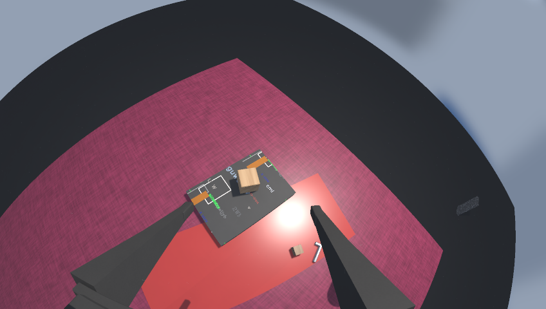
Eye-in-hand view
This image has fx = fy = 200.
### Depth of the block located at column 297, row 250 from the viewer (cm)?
41.6 cm.

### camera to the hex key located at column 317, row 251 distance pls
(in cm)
43.3 cm.

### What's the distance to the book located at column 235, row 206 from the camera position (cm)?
44.5 cm.

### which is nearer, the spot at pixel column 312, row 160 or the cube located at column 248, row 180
The cube located at column 248, row 180.

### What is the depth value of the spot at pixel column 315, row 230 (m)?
0.467 m.

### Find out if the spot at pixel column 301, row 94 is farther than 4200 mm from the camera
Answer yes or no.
No.

